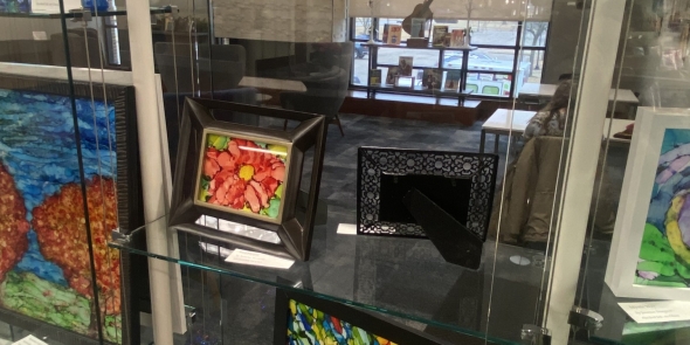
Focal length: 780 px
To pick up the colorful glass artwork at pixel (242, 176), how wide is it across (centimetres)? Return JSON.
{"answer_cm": 11.7}
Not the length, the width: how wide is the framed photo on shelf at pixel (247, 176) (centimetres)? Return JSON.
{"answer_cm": 20.9}
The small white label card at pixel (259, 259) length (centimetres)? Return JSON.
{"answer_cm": 8.8}
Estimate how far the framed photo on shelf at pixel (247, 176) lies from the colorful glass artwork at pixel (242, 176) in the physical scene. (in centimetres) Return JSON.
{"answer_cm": 0.8}
